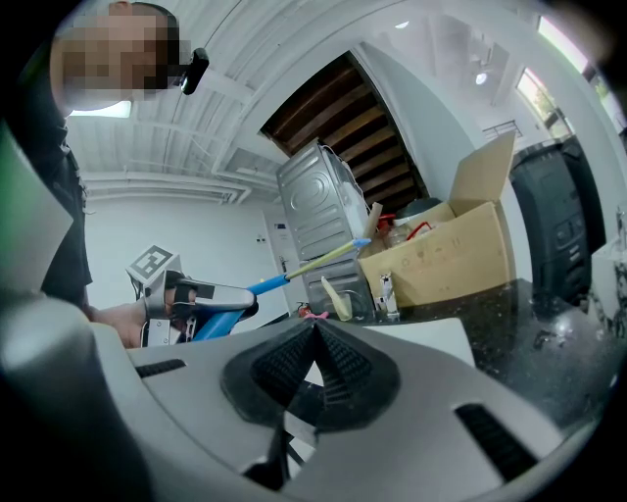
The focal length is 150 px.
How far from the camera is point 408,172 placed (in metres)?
1.71

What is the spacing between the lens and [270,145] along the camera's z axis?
1593 mm

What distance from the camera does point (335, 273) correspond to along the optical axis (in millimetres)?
960

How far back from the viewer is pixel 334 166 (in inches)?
39.44

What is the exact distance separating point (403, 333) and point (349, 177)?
3.821ft

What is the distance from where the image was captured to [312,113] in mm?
1314

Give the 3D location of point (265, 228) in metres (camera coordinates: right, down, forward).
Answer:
(-0.954, -0.338, 2.782)

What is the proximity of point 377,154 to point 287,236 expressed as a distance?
2.29 meters

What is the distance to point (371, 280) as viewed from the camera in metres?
0.58

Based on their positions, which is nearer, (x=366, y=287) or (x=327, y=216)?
(x=366, y=287)

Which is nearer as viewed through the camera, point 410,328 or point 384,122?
point 410,328

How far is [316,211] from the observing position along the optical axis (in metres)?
1.00

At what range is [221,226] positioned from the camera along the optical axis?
2103 millimetres

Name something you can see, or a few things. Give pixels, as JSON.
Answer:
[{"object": "squeegee", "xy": [315, 262]}]

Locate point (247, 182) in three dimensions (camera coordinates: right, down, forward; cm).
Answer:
(-110.7, -103.8, 219.0)

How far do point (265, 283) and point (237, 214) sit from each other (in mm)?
2591

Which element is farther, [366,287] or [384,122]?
[384,122]

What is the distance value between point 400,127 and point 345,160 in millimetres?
909
